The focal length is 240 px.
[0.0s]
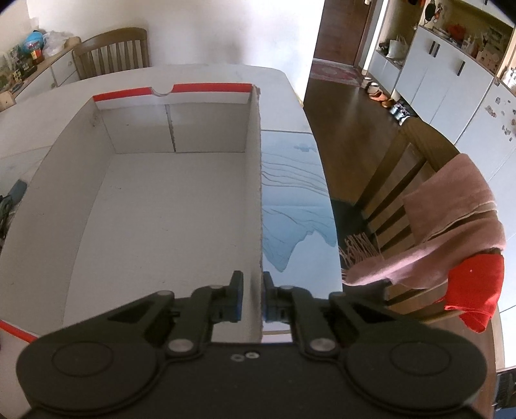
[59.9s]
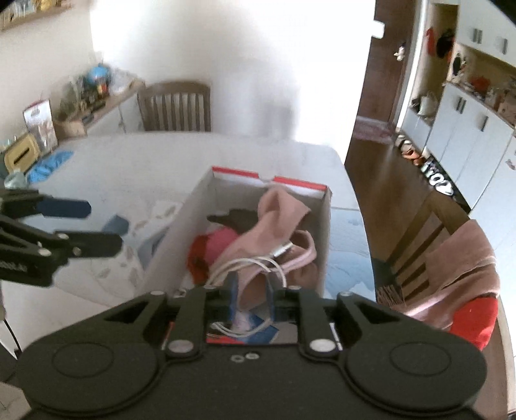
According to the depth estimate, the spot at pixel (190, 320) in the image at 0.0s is 0.069 meters from the camera.
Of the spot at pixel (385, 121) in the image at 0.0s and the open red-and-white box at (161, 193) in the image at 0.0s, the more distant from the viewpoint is the spot at pixel (385, 121) in the image at 0.0s.
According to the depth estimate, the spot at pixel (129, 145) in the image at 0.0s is 0.302 meters from the camera.
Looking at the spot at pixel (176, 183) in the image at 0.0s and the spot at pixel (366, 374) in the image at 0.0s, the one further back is the spot at pixel (176, 183) in the image at 0.0s.
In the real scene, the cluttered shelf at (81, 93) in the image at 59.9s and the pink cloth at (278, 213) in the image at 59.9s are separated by 1.360 meters, point to point.
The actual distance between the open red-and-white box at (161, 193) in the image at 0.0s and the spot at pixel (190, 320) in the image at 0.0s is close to 0.242 meters.
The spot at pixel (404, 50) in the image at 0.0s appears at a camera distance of 1.657 meters.
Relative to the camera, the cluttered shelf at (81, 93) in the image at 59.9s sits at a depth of 0.948 meters.
